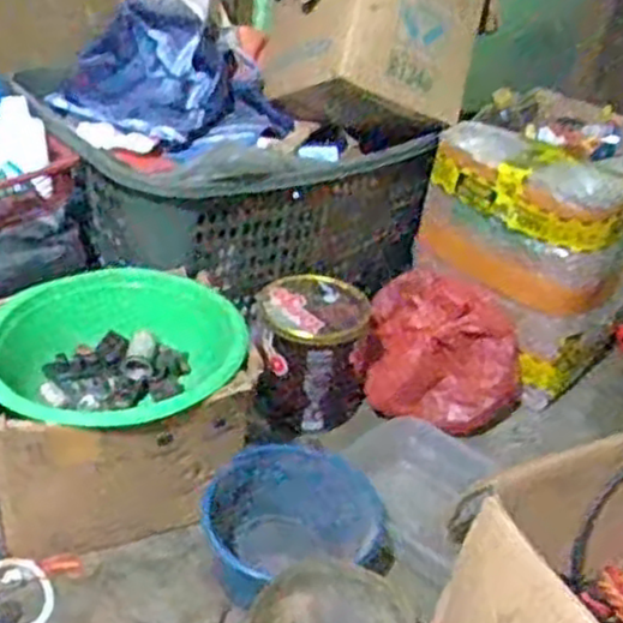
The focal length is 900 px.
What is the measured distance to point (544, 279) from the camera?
3.883ft

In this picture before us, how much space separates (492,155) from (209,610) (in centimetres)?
70.6

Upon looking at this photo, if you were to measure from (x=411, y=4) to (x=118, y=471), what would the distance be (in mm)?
674

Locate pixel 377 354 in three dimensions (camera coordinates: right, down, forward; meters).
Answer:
(0.086, 0.056, 1.168)

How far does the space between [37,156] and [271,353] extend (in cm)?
37.9

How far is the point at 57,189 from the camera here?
1140 millimetres

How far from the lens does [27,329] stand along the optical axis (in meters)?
1.04

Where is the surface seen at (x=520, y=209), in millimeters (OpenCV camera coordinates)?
(275, -134, 1175)

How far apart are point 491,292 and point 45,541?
0.63 m

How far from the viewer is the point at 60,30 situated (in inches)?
51.02

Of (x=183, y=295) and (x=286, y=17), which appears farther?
(x=286, y=17)

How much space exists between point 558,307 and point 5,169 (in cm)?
72.1

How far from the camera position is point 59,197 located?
3.671ft

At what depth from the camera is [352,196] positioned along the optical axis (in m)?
1.29

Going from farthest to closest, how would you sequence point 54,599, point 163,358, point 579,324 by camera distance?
point 579,324
point 163,358
point 54,599

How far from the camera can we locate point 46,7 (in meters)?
1.28

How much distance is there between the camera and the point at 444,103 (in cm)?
117.5

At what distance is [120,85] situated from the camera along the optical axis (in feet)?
4.32

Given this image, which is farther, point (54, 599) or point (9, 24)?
point (9, 24)

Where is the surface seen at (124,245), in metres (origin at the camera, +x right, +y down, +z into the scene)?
(-0.236, -0.084, 1.155)

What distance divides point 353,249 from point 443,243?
0.13 m

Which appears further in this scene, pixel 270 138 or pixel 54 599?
pixel 270 138

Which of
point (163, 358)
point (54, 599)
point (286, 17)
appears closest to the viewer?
point (54, 599)
